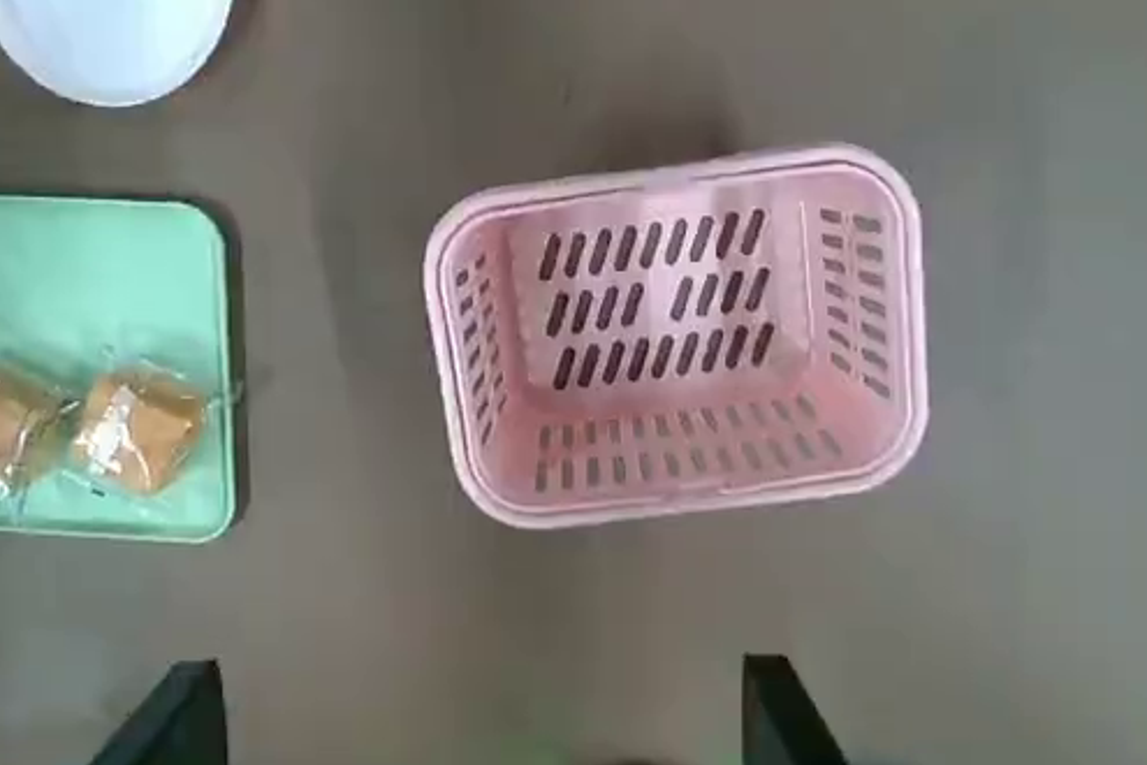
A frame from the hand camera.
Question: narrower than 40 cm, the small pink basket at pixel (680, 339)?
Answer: Yes.

